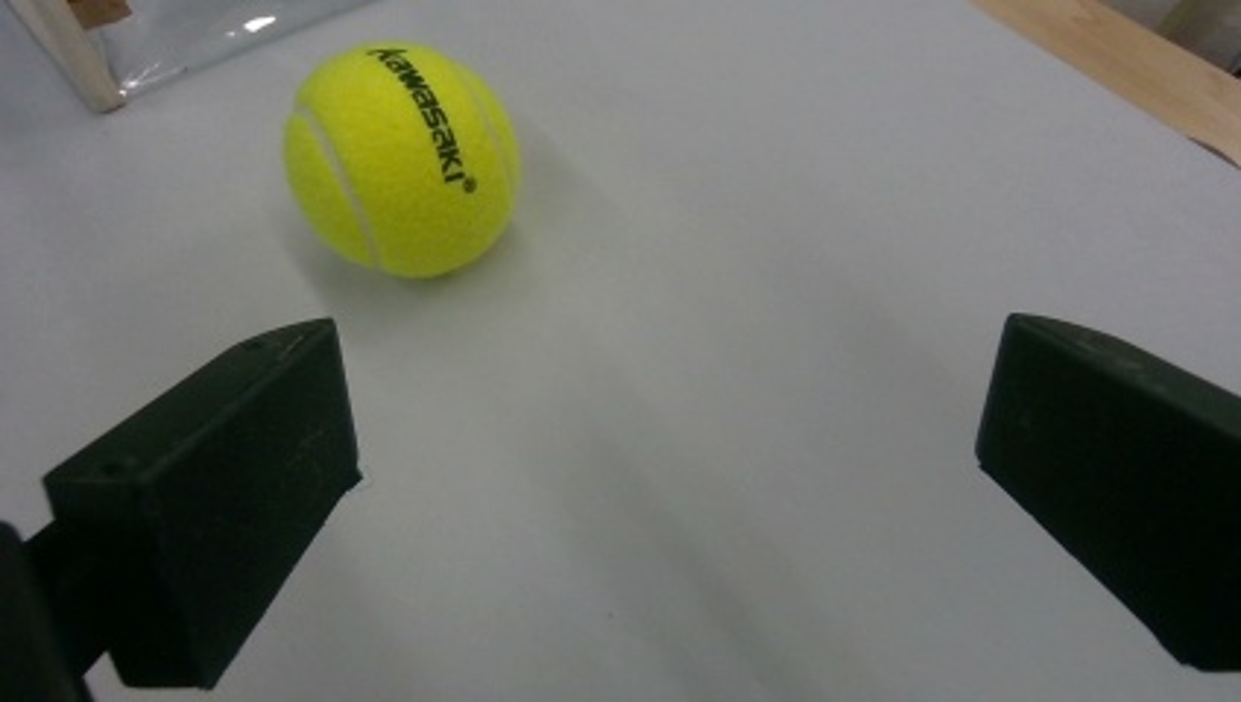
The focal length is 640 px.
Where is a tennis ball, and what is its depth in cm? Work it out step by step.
Pixel: (402, 159)
Edge pixels: (289, 127), (517, 189)
Size in pixels = sqrt((517 - 289)^2 + (189 - 127)^2) = 236 px
True size ≈ 6.2 cm
Distance = focal length * true size / size in pixels = 640 * 6.2 / 236 = 16.8 cm
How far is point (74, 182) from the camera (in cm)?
22.3
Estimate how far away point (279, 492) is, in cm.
7.0
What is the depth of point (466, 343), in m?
0.202
